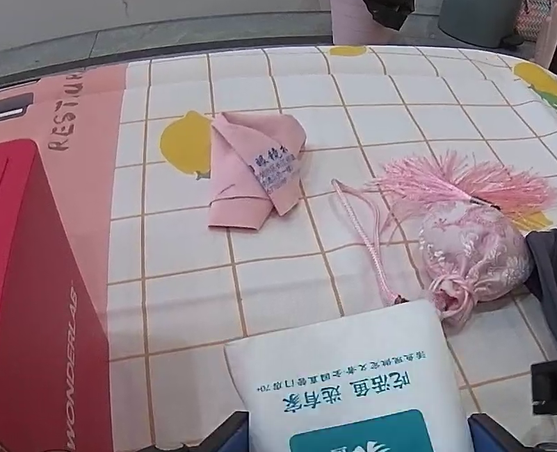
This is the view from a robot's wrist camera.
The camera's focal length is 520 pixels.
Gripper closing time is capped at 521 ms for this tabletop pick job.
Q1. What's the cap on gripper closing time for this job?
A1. 521 ms

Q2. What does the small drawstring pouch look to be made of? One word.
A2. Fabric

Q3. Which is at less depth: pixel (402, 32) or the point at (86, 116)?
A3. point at (86, 116)

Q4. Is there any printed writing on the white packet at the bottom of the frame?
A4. Yes, it has Chinese characters printed on it.

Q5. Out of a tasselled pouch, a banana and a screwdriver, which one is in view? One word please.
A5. Pouch

